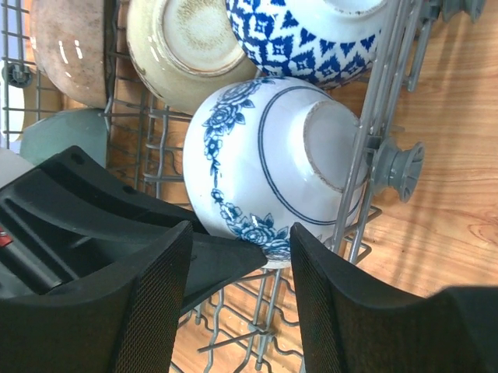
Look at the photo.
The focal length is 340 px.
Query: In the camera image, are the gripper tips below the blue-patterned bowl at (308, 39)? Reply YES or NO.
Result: YES.
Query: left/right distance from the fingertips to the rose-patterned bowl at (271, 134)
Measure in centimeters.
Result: I'd say 1.5 cm right.
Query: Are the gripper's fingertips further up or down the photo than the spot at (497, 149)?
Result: The gripper's fingertips are further down in the photo.
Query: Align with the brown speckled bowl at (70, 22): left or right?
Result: Pretty sure it's left.
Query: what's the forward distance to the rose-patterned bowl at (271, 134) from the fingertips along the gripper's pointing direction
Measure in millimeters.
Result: About 41 mm along the axis.
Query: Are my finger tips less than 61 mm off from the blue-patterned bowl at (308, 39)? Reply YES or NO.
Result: NO
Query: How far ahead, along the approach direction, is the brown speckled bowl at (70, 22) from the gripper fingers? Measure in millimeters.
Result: Approx. 200 mm.
